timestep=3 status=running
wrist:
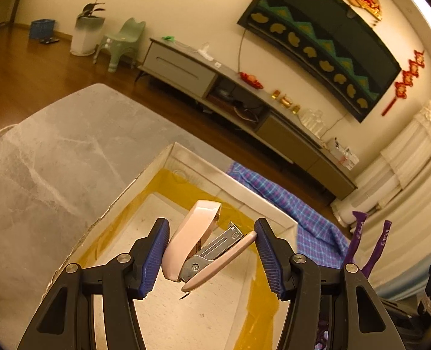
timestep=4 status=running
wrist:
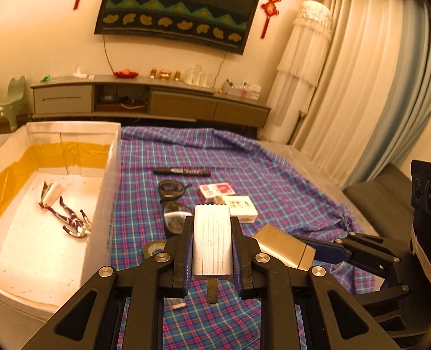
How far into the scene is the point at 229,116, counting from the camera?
about 1.675 m

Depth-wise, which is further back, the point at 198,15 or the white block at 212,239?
the point at 198,15

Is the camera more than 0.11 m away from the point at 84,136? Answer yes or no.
yes

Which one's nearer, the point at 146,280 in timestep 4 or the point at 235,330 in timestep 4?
the point at 146,280 in timestep 4

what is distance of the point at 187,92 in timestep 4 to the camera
about 1.435 m

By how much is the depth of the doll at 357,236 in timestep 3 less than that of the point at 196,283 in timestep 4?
0.134 m

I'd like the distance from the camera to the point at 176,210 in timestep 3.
about 0.316 m

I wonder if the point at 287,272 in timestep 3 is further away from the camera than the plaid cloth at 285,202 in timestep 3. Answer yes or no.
no

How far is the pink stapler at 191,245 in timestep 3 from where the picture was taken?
about 0.098 m

